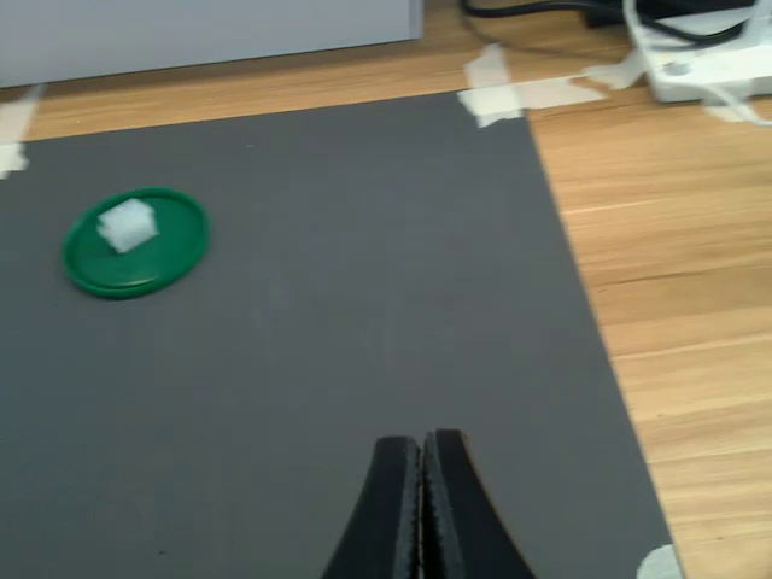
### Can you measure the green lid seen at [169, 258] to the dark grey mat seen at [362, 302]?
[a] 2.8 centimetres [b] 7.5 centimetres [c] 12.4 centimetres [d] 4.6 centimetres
[c]

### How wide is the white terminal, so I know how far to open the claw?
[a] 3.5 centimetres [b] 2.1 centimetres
[a]

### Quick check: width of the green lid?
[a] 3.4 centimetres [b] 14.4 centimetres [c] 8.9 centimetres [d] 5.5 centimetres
[c]

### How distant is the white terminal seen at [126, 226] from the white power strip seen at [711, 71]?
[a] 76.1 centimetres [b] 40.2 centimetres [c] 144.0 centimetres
[b]

